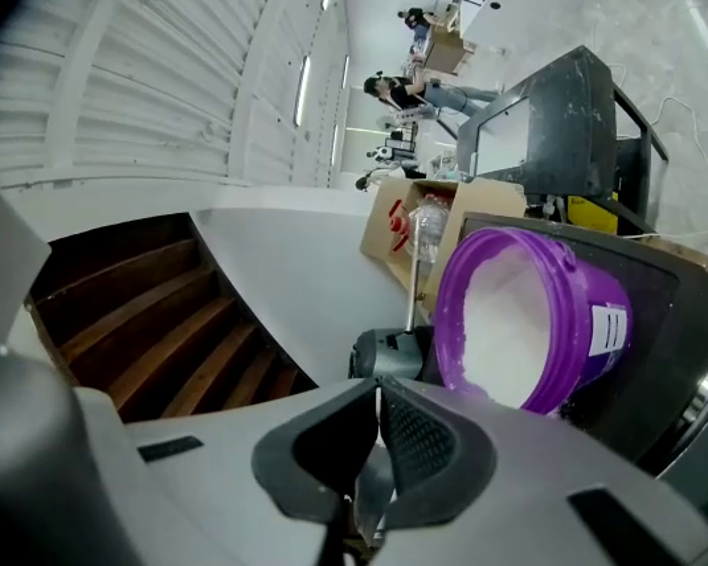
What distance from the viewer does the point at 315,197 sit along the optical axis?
5.636ft

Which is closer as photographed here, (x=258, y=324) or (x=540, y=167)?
(x=540, y=167)

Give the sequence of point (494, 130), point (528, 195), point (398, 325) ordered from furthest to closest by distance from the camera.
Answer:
point (398, 325) → point (494, 130) → point (528, 195)

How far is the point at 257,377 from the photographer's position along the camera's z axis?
1.334 m

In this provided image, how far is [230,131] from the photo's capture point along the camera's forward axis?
65.56 inches

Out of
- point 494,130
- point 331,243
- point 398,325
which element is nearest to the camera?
point 494,130

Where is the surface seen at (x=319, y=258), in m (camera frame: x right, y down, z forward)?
(-0.256, -0.181, 1.483)

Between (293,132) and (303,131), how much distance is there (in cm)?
19.8

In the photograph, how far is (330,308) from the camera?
62.56 inches

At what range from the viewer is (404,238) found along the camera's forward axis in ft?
2.312

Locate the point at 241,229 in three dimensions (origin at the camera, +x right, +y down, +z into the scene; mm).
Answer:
(-867, -404, 1435)

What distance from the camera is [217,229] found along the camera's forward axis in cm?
142.9

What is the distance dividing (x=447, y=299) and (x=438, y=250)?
623 mm

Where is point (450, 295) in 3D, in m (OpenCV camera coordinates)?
(0.114, 0.015, 0.220)

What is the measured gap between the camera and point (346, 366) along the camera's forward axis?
5.796 feet

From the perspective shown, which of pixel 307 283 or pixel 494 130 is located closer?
pixel 494 130

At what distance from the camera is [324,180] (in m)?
4.513

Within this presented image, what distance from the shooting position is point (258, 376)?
1346 mm

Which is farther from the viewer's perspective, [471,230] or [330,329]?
[330,329]

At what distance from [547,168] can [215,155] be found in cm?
243.6

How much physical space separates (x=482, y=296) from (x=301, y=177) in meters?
4.479

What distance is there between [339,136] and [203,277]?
4.832 m

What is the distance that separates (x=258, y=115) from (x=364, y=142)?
10.786 ft
